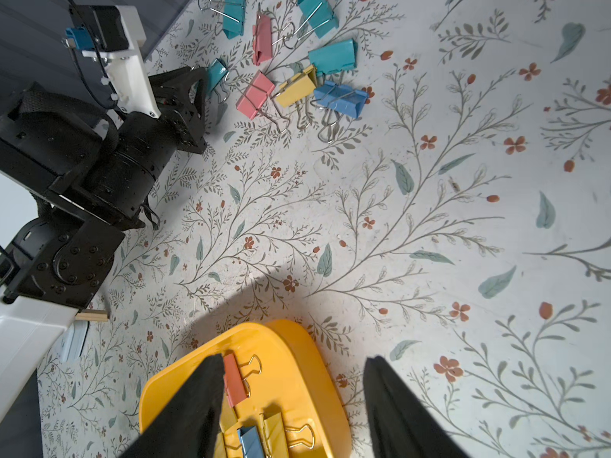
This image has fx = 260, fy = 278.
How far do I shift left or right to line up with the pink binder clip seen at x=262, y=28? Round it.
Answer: 2 inches left
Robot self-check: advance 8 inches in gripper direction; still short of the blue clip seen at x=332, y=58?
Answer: yes
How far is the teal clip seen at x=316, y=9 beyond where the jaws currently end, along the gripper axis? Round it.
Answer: ~11 inches
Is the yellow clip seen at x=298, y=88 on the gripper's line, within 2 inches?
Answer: no
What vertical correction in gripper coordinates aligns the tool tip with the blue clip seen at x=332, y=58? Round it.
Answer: 4 inches up
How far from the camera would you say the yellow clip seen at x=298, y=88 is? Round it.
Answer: ~11 inches
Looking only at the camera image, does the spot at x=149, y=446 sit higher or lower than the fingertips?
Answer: lower
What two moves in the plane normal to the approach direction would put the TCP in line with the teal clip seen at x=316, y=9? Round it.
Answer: 1 inch right; 6 inches up
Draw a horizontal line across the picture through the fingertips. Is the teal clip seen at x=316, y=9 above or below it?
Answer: above
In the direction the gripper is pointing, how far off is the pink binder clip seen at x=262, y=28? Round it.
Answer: ~13 inches
